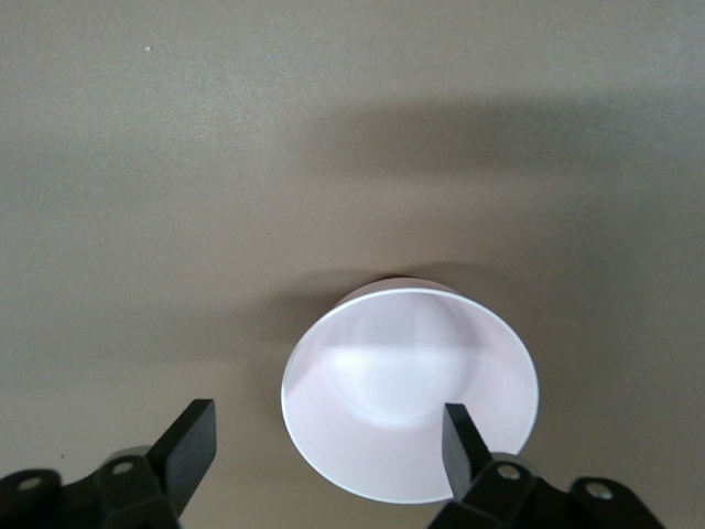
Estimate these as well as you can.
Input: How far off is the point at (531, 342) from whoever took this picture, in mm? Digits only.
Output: 227
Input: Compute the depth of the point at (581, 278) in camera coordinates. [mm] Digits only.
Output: 214
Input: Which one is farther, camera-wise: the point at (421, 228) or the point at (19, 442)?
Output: point at (19, 442)
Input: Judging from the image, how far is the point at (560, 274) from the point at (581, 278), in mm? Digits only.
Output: 11
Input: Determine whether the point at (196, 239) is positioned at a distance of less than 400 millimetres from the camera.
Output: Yes.
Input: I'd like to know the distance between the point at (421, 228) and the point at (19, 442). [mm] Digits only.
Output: 279
